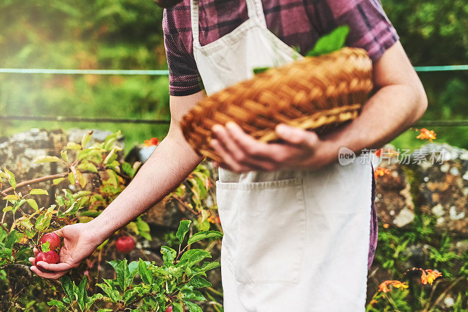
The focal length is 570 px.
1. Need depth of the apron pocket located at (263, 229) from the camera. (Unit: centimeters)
113.9 cm
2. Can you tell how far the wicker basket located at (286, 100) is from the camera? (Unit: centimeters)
85.0 cm
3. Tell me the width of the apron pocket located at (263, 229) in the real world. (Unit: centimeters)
16.4 cm
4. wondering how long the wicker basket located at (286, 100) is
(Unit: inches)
11.7 in
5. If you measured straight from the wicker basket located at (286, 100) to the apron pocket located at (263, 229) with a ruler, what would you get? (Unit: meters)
0.371 m
